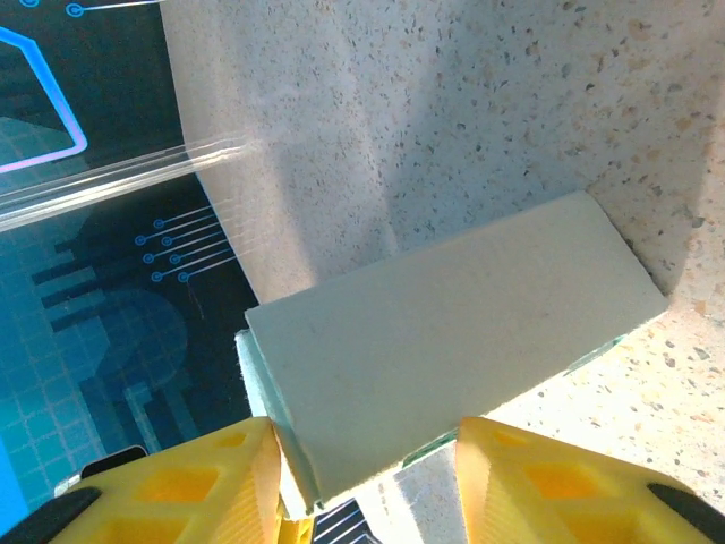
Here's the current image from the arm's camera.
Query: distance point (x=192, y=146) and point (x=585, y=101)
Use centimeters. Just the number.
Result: 69.7
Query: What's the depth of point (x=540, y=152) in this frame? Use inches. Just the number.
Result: 5.3
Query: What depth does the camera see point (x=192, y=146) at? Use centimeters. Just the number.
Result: 70.6
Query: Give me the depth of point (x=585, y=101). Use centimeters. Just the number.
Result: 11.5
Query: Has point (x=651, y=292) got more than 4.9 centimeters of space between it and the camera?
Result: Yes.
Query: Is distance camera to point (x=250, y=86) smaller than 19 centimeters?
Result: No.
